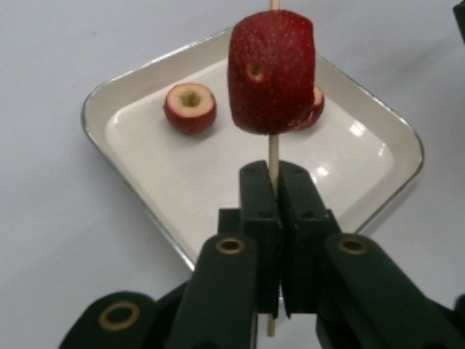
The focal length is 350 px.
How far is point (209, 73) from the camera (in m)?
0.233
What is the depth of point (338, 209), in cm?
18.7
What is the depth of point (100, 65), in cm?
23.0
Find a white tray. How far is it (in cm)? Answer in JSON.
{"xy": [359, 150], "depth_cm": 21.1}
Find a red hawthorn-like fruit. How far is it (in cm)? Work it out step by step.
Pixel: (271, 53)
Edge pixels: (271, 12), (271, 134)
Size in the image = 134 - 12 = 122 px
Actual size: about 3.0 cm
Distance from the camera = focal length * actual size / size in the image = 350 * 3.0 / 122 = 8.6 cm
